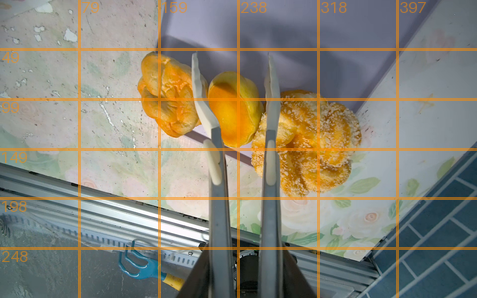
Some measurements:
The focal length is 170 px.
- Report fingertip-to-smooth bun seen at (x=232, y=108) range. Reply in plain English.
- The gap between the jaw tips and the smooth bun seen at (x=232, y=108) is about 13.7 cm.
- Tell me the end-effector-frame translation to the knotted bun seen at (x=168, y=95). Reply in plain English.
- The three-part move needed to put the fingertips on the knotted bun seen at (x=168, y=95) is 8.5 cm left, 5.9 cm up and 14.5 cm forward.
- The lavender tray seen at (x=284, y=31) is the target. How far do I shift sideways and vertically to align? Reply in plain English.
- The alignment correction needed for the lavender tray seen at (x=284, y=31) in the tool frame is 5.3 cm right and 12.3 cm up.
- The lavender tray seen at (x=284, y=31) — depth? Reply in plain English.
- Seen from the camera, the lavender tray seen at (x=284, y=31) lies at a depth of 20.3 cm.
